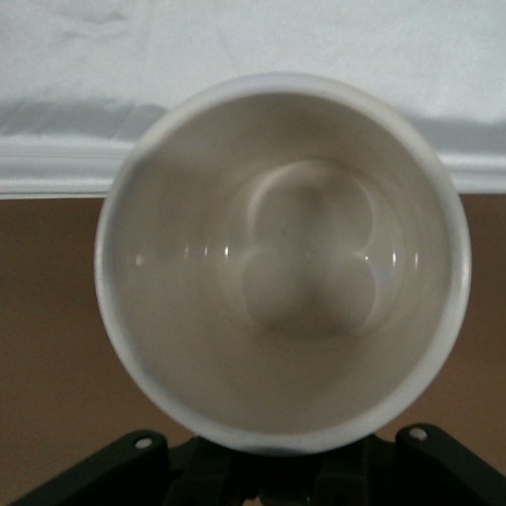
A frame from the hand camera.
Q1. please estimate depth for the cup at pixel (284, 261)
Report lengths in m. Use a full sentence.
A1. Measured from the camera, the cup at pixel (284, 261) is 0.168 m away.

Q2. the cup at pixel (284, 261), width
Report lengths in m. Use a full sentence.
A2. The span of the cup at pixel (284, 261) from edge to edge is 0.090 m.

